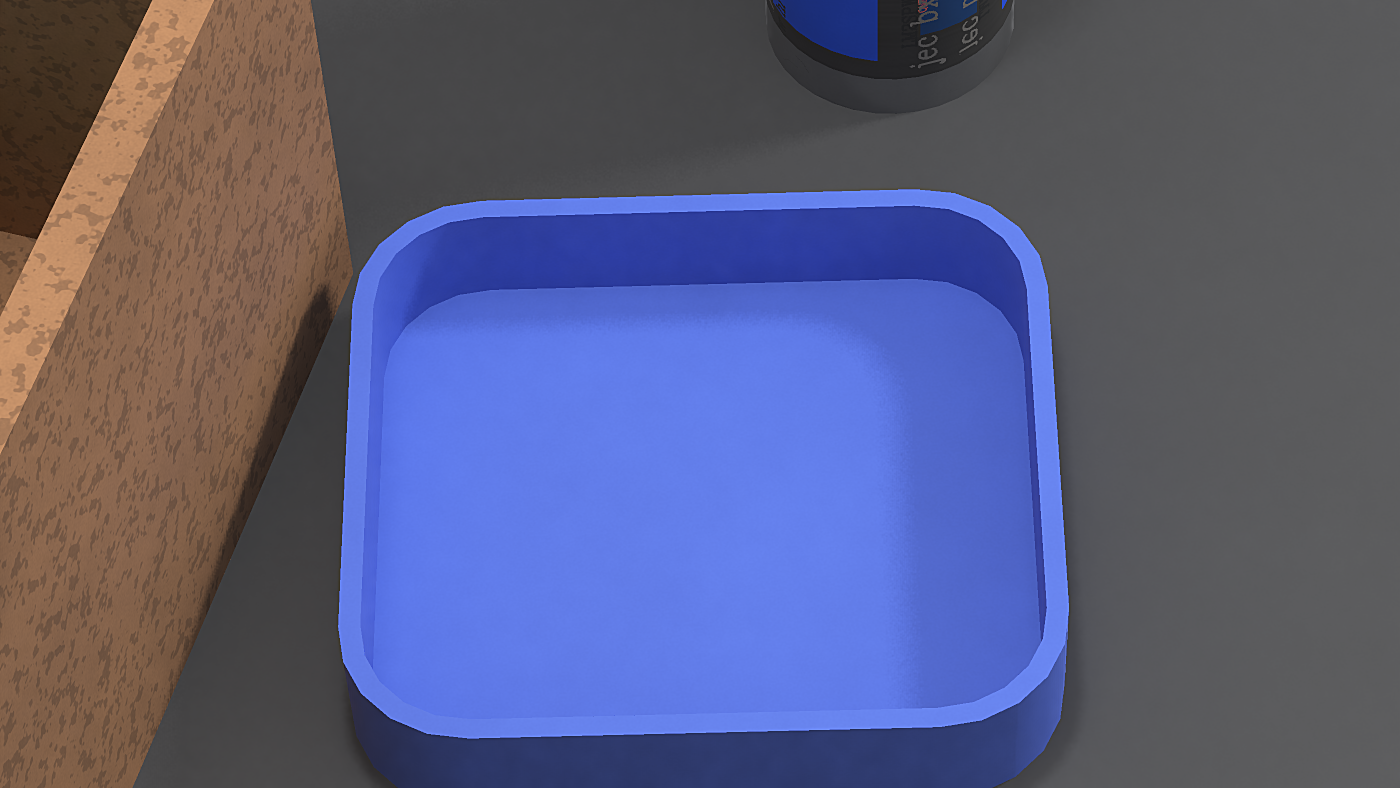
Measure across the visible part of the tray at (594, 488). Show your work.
Physical span ≈ 18.0 cm
Endpoints: (344, 488), (1060, 488)
Apparent span = 1060 − 344 = 716 px
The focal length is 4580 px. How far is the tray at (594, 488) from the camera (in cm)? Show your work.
Depth = focal length × physical span / apparent span = 4580 × 18.0 / 716 = 115.1 cm
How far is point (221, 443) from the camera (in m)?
1.154
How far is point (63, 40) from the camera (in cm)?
116.6
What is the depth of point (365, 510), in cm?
115.1
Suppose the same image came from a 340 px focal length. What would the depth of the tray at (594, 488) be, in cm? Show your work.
Depth = focal length × physical span / apparent span = 340 × 18.0 / 716 = 8.5 cm
